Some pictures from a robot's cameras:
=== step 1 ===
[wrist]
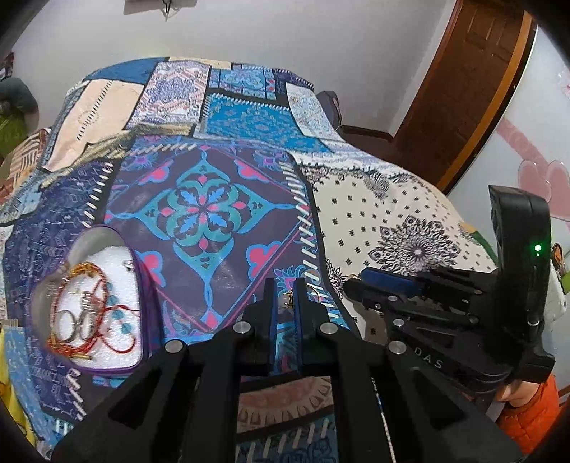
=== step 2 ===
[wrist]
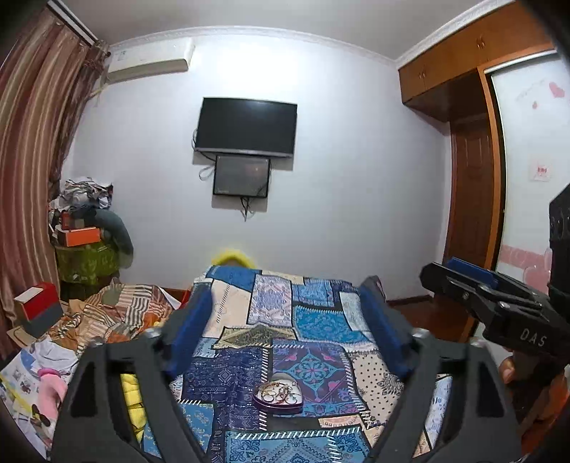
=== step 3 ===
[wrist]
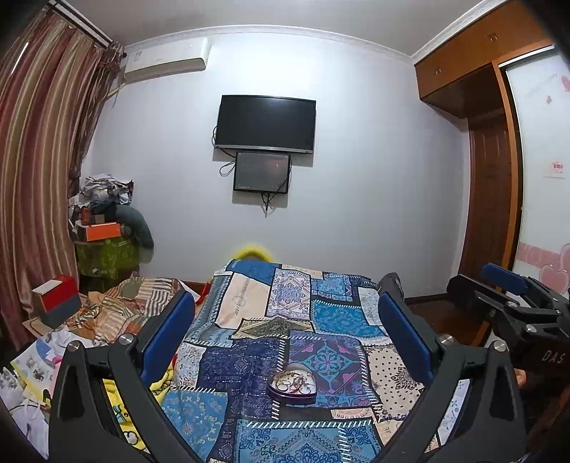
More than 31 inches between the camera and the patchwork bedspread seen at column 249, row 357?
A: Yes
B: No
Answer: B
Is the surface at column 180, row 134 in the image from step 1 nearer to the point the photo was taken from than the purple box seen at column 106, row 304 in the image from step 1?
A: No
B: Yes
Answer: A
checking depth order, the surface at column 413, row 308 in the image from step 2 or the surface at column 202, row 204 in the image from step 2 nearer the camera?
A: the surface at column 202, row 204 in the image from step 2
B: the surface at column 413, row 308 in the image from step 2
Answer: A
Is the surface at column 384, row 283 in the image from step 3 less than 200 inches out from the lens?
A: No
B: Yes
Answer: B
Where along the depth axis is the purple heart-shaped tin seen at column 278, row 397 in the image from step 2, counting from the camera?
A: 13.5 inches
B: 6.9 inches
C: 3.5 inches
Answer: A
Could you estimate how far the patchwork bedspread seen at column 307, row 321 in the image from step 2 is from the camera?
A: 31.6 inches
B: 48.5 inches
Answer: A
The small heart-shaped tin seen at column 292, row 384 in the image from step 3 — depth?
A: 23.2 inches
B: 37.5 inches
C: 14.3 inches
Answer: C
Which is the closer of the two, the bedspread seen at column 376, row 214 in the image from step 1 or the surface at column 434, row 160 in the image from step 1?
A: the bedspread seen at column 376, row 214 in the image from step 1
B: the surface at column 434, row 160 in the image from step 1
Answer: A
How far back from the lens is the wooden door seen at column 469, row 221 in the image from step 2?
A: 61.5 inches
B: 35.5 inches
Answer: A
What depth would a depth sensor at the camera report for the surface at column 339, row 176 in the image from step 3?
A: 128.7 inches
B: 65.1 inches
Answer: B
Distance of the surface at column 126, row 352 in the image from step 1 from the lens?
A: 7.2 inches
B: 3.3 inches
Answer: B
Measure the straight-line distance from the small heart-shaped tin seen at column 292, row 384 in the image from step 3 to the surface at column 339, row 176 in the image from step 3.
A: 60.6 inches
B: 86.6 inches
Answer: A
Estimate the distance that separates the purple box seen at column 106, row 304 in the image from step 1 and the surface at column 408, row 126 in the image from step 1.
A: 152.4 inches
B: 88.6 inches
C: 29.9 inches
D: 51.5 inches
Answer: B
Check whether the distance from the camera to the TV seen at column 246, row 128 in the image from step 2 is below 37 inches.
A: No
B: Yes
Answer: A
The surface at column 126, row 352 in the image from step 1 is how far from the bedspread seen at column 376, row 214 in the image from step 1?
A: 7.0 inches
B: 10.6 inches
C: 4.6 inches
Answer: B
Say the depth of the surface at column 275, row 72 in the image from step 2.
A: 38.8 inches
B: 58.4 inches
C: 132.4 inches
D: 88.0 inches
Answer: B
